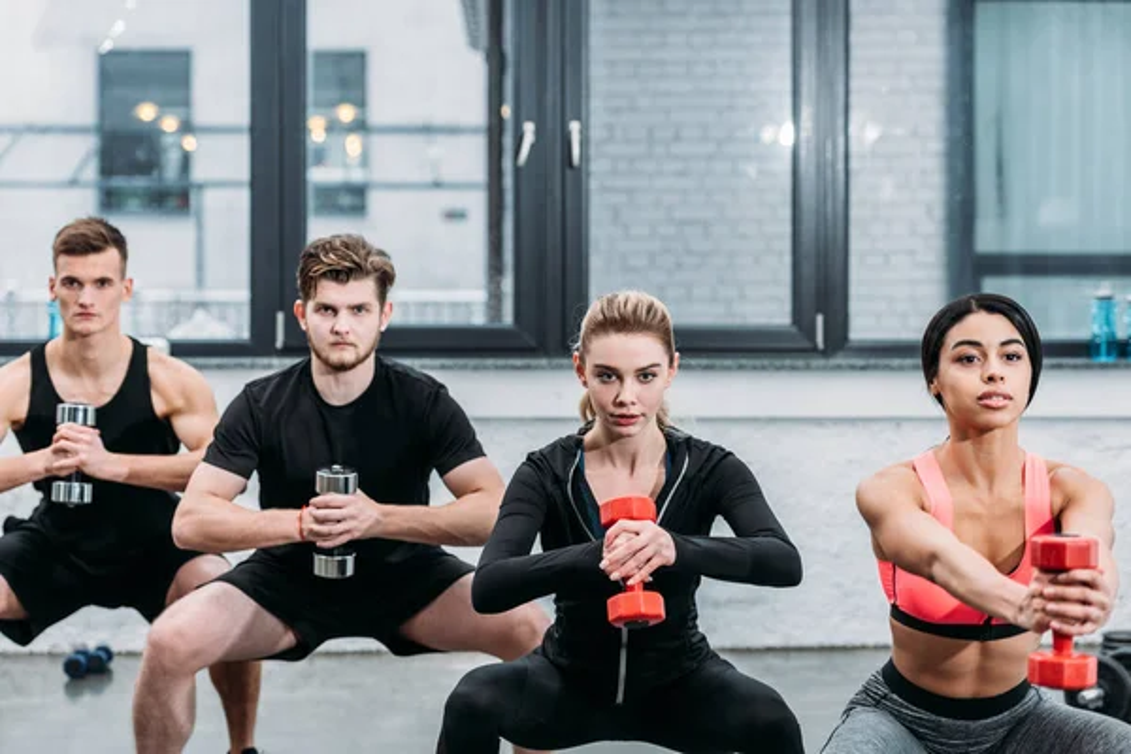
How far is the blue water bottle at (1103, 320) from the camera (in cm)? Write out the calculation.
Edge pixels: (1104, 286), (1104, 362)
Real size ≈ 26.0 cm
Size in the image = 362 - 286 = 76 px
Focal length ≈ 1450 px
Depth = focal length * real size / size in the image = 1450 * 26.0 / 76 = 496.1 cm
